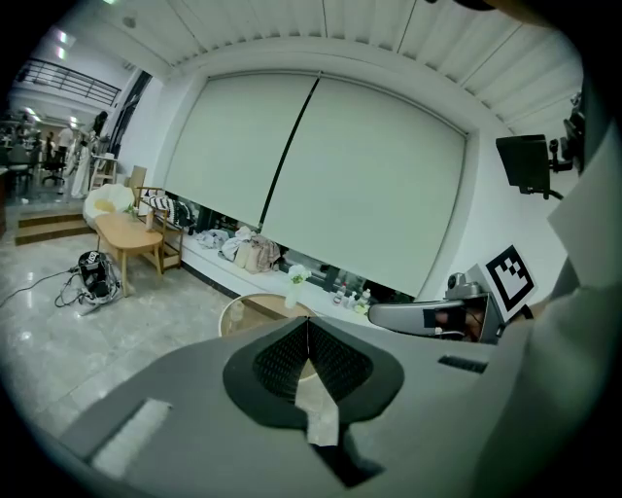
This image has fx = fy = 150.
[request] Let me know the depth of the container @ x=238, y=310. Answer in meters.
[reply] 0.652
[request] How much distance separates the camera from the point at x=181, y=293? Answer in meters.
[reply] 1.108
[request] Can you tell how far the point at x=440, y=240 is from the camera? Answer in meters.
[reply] 1.190
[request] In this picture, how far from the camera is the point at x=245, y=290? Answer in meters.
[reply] 1.318
